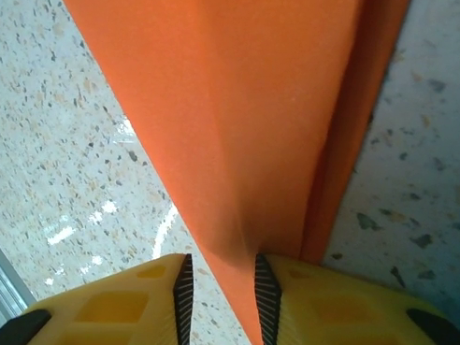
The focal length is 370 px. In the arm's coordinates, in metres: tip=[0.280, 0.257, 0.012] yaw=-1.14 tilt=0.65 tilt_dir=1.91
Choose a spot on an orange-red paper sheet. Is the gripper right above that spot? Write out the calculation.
Orange-red paper sheet: at (239, 28)
Going straight down, the gripper lands at: (236, 261)
Offset right in the picture: about 0.002 m
Offset up in the picture: about 0.060 m
Picture right, in the arm's axes = (cos(yaw), sin(yaw)) = (cos(-1.14), sin(-1.14)) = (0.418, -0.909)
Picture up, in the arm's axes = (-sin(yaw), cos(yaw)) = (0.909, 0.418)
Move = offset right * picture right + offset up * picture up = 0.002 * (0.418, -0.909) + 0.060 * (0.909, 0.418) = (0.055, 0.023) m
Goal = tip + move = (0.280, 0.257) + (0.055, 0.023) = (0.335, 0.280) m
Distance to move = sqrt(0.055^2 + 0.023^2) = 0.060 m
Lined up (within 0.02 m)? 0.060 >= 0.02, so no
